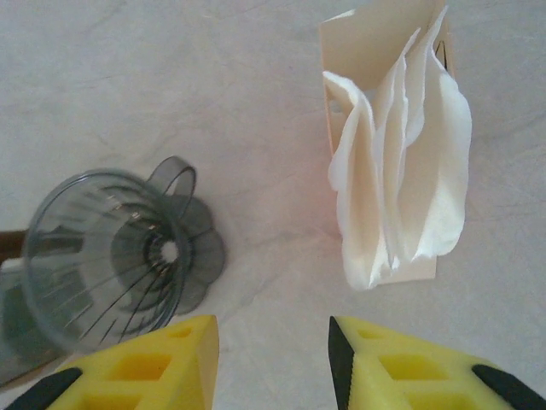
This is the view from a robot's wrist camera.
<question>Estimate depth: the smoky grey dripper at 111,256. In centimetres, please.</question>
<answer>About 23.4 centimetres from the camera.</answer>
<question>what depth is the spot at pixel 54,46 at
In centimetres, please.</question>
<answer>About 30.6 centimetres from the camera.</answer>
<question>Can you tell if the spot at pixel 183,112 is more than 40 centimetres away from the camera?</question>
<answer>Nope</answer>
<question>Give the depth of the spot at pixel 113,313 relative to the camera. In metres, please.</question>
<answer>0.211 metres.</answer>
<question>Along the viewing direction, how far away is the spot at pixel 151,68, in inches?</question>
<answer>It's roughly 11.1 inches from the lens.</answer>
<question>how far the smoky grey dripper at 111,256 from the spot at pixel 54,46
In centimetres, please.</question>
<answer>About 21.5 centimetres apart.</answer>
